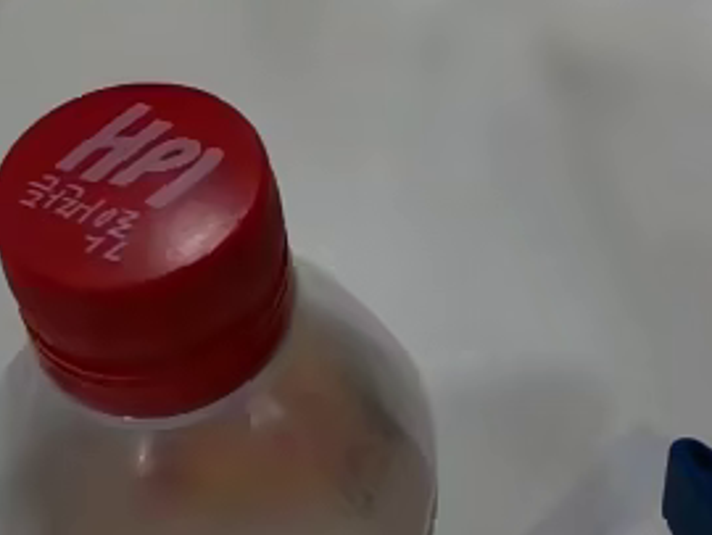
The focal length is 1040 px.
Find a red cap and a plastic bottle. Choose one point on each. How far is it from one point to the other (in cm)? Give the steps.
Red cap: at (146, 249), depth ~ 10.1 cm
Plastic bottle: at (193, 473), depth ~ 12.3 cm
Offset across the image ~ 2.8 cm
Depth offset = 12.3 - 10.1 = 2.2 cm
Straight-line distance = sqrt(offset across the image**2 + depth offset**2) = sqrt(2.8**2 + 2.2**2) = 3.6 cm
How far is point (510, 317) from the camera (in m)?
0.340
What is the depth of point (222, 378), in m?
0.114
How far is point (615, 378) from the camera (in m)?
0.323
